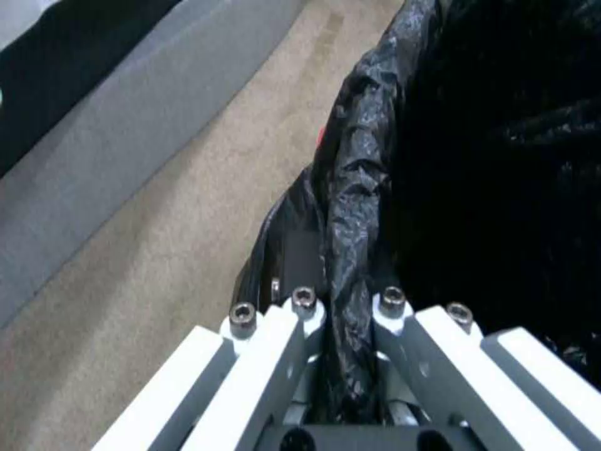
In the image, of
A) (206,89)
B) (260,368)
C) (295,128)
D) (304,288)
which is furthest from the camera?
(295,128)

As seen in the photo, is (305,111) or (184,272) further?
(305,111)

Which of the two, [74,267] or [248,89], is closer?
[74,267]

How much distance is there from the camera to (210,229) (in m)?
0.538

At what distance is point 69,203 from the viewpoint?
1.414 feet

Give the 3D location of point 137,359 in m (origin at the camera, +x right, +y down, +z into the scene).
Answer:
(-0.232, 0.144, 0.430)

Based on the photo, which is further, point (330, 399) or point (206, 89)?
point (206, 89)

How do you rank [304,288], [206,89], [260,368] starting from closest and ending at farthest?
[260,368] < [304,288] < [206,89]

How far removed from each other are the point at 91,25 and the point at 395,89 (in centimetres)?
36.3

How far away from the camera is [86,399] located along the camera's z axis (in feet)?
1.316

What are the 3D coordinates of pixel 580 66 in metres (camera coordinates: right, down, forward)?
(0.143, -0.060, 0.154)

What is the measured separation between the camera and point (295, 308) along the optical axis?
9.3cm

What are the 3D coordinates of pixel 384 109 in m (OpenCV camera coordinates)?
(0.034, -0.034, 0.122)

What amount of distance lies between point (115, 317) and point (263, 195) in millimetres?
285

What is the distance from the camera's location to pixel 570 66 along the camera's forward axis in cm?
15.6

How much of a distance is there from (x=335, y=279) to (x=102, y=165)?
0.479 m

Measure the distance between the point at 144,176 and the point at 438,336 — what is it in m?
0.575

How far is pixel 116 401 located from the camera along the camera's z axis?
404mm

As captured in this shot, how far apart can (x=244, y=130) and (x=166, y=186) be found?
0.185 m

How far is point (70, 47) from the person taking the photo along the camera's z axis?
318 millimetres

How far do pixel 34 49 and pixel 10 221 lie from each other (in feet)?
0.593

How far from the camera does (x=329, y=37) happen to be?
33.69 inches

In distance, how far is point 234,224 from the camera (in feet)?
1.795
